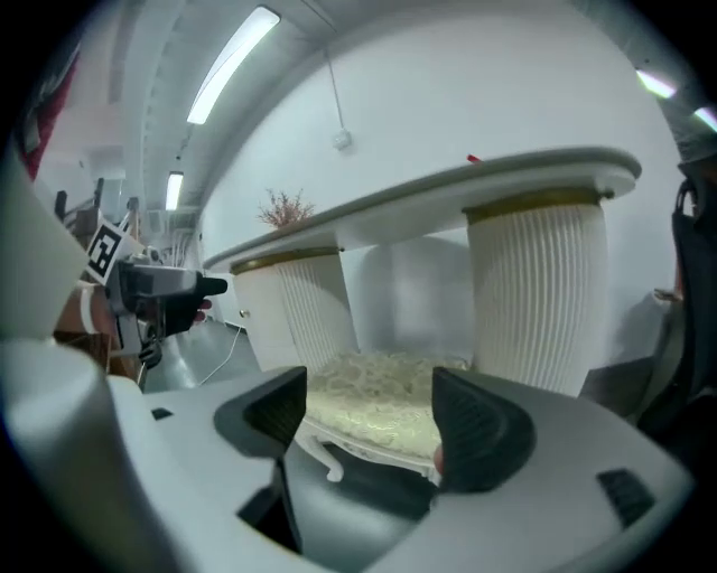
Camera distance of the surface at <384, 152>, in inches? The camera is 26.3 inches from the surface at <384, 152>.
What is the depth value of the stool at pixel <376, 407>, in inches? I'd say 9.9 inches.
Can you tell how far the surface at <408, 255> is from the camera, in inches? That's 28.7 inches.
How much greater is the camera distance to the surface at <243, 348> than to the surface at <384, 274>, in inches? Estimated 32.8 inches.
What distance is the surface at <446, 221> from the camera at, in inches? The surface at <446, 221> sits about 14.4 inches away.
Figure out the depth difference between the surface at <232, 159> and the closer surface at <376, 196>
Answer in inches. I'd say 47.9 inches.
